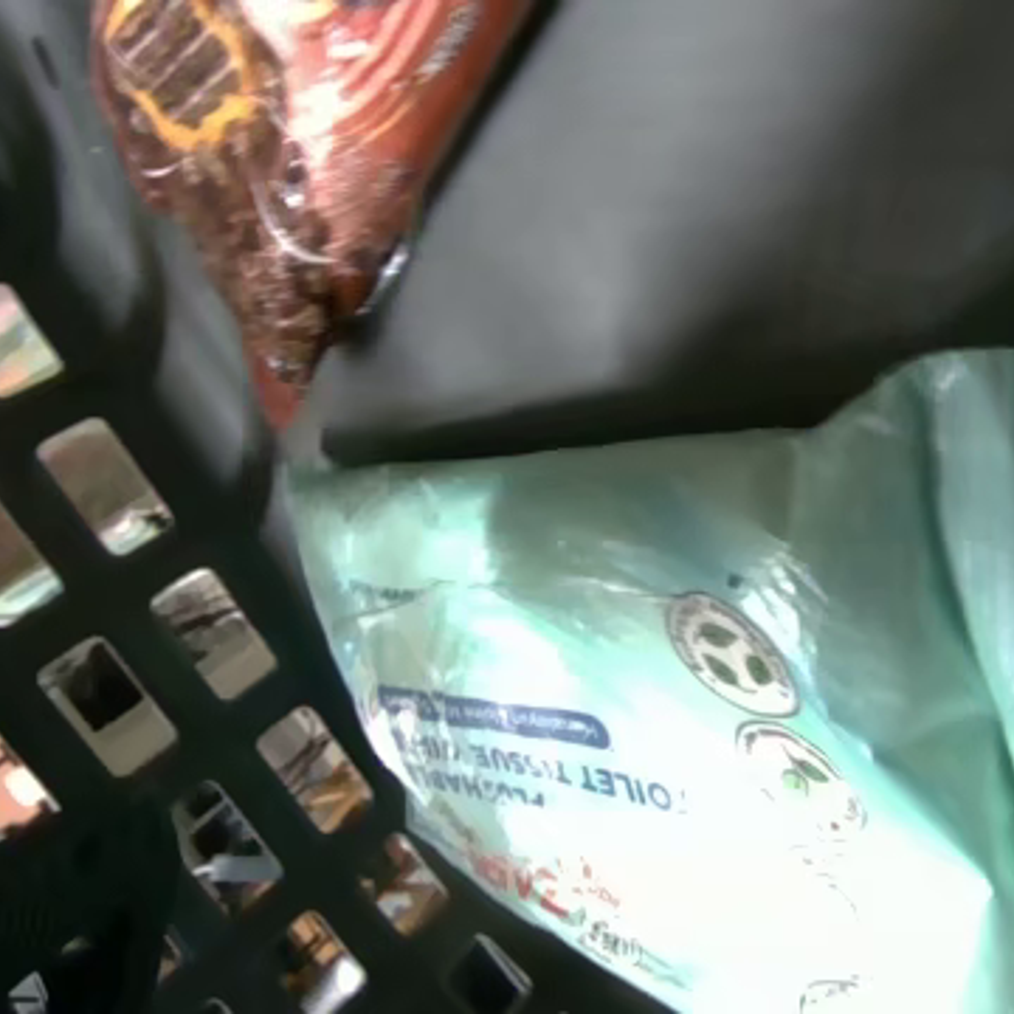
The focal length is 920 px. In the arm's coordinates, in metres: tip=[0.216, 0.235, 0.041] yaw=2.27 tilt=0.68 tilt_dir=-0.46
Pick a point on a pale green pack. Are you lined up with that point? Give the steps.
Pale green pack: at (688, 637)
Spot straight below the gripper: (646, 777)
Error right in the image ≈ 0.002 m
Error up in the image ≈ 0.021 m
Image right, in the arm's axes = (cos(yaw), sin(yaw)) = (cos(2.27), sin(2.27)) = (-0.644, 0.765)
Image up, in the arm's axes = (-sin(yaw), cos(yaw)) = (-0.765, -0.644)
Move = error right × image right + error up × image up = 0.002 × (-0.644, 0.765) + 0.021 × (-0.765, -0.644) = (-0.017, -0.012) m
New position = tip + move = (0.216, 0.235) + (-0.017, -0.012) = (0.199, 0.223) m
Distance to move = √((-0.017)² + (-0.012)²) = 0.021 m
Lined up (within 0.02 m)? 0.021 ≥ 0.02, so no
